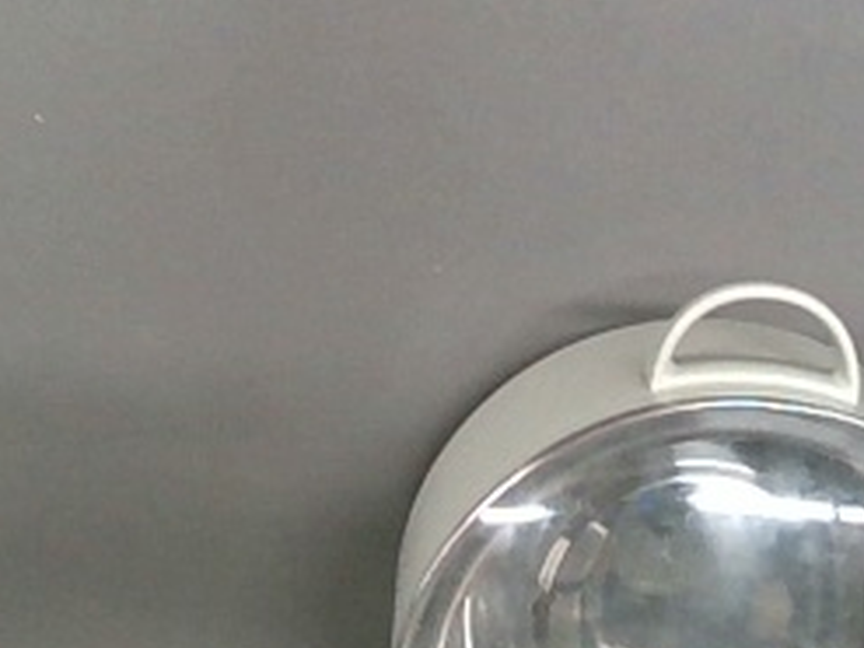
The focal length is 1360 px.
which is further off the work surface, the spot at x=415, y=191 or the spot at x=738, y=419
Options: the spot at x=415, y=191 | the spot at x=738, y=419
the spot at x=738, y=419
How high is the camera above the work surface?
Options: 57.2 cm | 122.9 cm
57.2 cm
